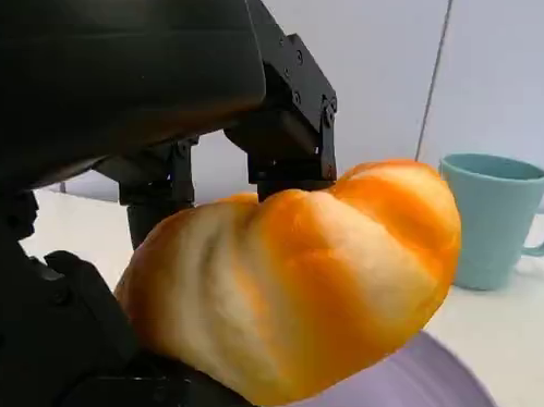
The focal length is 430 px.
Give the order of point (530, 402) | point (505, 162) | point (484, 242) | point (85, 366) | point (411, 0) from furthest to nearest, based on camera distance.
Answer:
point (411, 0), point (505, 162), point (484, 242), point (530, 402), point (85, 366)

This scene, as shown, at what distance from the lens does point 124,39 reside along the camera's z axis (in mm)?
62

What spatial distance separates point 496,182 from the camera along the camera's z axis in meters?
0.31

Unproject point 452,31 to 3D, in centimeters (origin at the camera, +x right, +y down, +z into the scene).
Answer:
(17.7, -16.9, 42.2)

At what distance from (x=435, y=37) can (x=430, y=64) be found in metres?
0.03

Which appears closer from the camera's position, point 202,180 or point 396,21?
point 396,21

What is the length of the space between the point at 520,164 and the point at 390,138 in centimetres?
14.8

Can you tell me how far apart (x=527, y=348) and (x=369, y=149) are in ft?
0.85

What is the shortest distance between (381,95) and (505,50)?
128 mm

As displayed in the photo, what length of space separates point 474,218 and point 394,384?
151 millimetres

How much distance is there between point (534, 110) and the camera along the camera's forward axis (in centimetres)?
46.1

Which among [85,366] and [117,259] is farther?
[117,259]

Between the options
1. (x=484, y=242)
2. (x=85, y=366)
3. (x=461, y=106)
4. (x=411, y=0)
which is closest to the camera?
(x=85, y=366)

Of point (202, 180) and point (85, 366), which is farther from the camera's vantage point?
point (202, 180)

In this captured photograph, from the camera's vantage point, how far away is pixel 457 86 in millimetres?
447

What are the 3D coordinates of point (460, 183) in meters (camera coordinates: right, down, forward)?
(0.141, -0.015, 0.322)

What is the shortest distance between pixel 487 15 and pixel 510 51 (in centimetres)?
4.6

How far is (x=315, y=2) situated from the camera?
41.1cm

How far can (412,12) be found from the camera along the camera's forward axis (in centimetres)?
41.4

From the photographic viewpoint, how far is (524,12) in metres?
0.41

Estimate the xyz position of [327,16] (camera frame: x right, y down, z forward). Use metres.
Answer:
(0.053, -0.180, 0.416)

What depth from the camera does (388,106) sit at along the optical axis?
457 mm

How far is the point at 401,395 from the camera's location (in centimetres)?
23.1
